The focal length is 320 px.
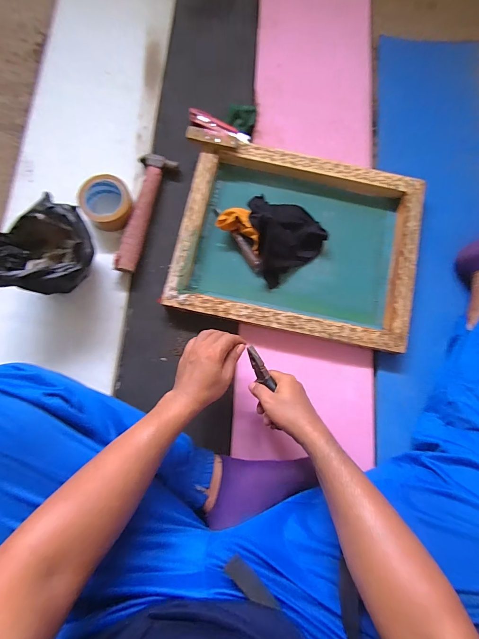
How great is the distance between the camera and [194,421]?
1.939 feet

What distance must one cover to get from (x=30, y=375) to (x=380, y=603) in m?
0.513

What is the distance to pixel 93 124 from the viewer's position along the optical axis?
69.0 cm

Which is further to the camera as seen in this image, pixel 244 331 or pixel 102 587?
pixel 244 331

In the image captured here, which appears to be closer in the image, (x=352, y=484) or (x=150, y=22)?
(x=352, y=484)

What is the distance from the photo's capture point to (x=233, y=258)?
65.3 centimetres

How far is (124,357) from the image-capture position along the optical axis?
24.46 inches

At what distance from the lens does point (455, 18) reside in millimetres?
804

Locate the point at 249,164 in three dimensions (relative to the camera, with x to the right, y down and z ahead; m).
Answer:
(0.020, -0.324, 0.665)

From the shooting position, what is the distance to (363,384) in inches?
24.52

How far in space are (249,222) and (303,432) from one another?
410 millimetres

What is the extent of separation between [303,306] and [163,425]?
0.362 metres

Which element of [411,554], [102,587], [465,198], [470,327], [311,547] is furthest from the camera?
[465,198]

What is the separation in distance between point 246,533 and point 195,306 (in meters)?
0.378

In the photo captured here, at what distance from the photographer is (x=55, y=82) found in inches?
26.47

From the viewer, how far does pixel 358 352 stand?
632mm

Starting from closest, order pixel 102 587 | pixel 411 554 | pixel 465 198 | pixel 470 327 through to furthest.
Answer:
pixel 411 554
pixel 102 587
pixel 470 327
pixel 465 198

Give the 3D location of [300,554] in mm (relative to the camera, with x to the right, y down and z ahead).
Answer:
(84, 324, 435)

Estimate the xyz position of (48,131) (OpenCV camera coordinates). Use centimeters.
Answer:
(-39.9, -39.2, 66.2)

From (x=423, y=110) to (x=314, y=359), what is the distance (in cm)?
62.8

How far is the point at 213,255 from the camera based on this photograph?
0.657 meters

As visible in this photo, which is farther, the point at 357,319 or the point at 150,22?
the point at 150,22

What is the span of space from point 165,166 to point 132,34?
34.2 cm
